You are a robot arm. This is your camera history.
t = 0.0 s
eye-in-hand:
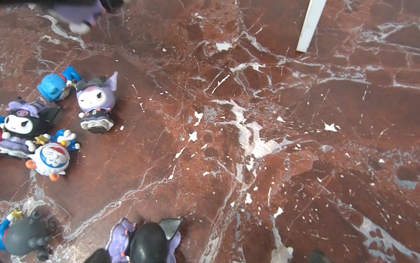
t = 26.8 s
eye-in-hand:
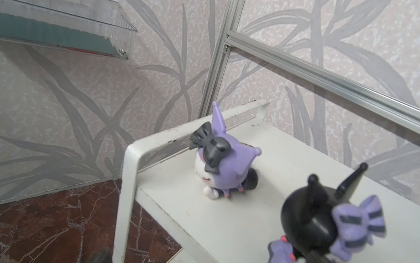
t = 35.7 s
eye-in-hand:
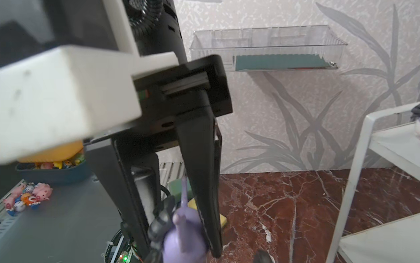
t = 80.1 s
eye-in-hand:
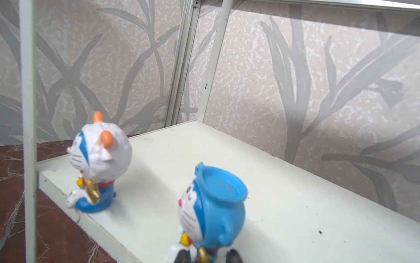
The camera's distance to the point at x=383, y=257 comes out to 15 centimetres.
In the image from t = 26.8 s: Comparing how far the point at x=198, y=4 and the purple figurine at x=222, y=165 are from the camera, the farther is the point at x=198, y=4.
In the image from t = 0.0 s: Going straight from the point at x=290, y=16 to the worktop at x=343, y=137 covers 17 centimetres.
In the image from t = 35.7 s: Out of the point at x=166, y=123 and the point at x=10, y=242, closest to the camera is the point at x=166, y=123.
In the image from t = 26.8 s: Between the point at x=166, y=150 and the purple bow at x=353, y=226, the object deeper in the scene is the point at x=166, y=150.
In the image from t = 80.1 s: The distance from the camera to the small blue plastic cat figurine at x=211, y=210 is 9 centimetres.
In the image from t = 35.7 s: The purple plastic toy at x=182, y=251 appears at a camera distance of 12 centimetres.
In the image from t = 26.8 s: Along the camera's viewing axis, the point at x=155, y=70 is 59 centimetres out.
